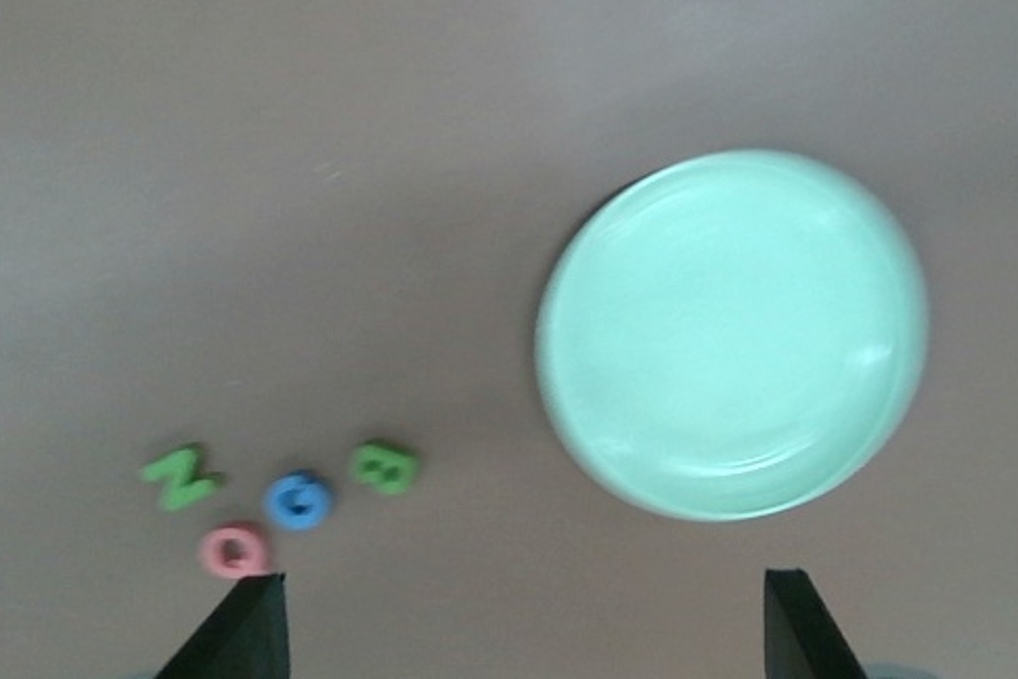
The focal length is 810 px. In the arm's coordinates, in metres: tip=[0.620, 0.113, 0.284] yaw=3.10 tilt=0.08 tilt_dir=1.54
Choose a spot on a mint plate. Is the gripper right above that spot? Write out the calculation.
Mint plate: pixel (729, 336)
Spot straight below the gripper: (551, 311)
Offset right in the picture ≈ 0.097 m
Offset up in the picture ≈ -0.020 m
Picture right, in the arm's axes = (cos(yaw), sin(yaw)) = (cos(3.10), sin(3.10)) = (-0.999, 0.042)
Picture up, in the arm's axes = (-sin(yaw), cos(yaw)) = (-0.042, -0.999)
Move = offset right · picture right + offset up · picture up = 0.097 · (-0.999, 0.042) + (-0.020) · (-0.042, -0.999) = (-0.096, 0.024) m
New position = tip + move = (0.620, 0.113) + (-0.096, 0.024) = (0.524, 0.137) m
Distance to move = √((-0.096)² + 0.024²) = 0.099 m
Lined up (within 0.02 m)? 0.099 ≥ 0.02, so no
